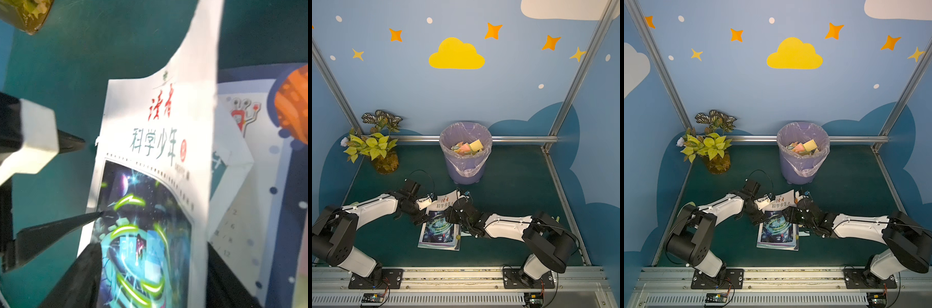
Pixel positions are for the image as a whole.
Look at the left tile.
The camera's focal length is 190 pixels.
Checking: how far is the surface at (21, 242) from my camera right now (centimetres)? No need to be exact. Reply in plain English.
The surface at (21, 242) is at a depth of 14 centimetres.
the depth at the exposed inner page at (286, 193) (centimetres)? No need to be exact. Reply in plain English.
The z-distance from the camera to the exposed inner page at (286, 193) is 12 centimetres.
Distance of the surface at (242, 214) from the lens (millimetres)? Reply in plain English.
From the lens, the surface at (242, 214) is about 127 millimetres away.
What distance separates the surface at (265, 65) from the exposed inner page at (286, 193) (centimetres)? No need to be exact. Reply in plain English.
Taking depth into account, the surface at (265, 65) and the exposed inner page at (286, 193) are 8 centimetres apart.
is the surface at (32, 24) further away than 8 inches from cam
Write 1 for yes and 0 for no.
1
